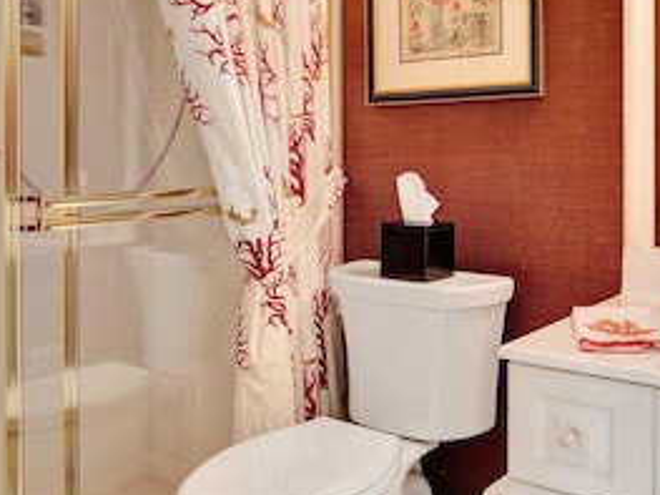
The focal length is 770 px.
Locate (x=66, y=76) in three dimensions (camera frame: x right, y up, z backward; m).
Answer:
(-0.57, 0.38, -1.76)

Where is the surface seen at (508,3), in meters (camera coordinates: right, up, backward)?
(0.43, 0.58, -1.75)

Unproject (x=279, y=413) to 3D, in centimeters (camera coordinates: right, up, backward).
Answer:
(-10, -37, -188)

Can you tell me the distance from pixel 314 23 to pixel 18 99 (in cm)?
71

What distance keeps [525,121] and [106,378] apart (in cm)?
115

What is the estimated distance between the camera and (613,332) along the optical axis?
1.30 meters

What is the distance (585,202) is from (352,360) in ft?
2.20

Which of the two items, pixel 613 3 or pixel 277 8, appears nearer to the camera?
pixel 613 3

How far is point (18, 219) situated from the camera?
1.73 m

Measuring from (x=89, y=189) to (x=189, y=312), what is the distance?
404 mm

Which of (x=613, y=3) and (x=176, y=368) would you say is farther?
(x=176, y=368)

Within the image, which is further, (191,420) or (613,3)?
(191,420)

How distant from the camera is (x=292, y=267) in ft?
6.34

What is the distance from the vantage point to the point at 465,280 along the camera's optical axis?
180 cm

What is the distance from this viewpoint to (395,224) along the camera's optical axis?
182 cm

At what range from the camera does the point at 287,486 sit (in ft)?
5.34

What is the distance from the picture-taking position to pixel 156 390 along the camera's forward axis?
80.1 inches

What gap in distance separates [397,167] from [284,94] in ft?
1.23

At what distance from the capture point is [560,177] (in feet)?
5.70

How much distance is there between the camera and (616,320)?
4.54ft

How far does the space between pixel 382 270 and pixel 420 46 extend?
59 centimetres
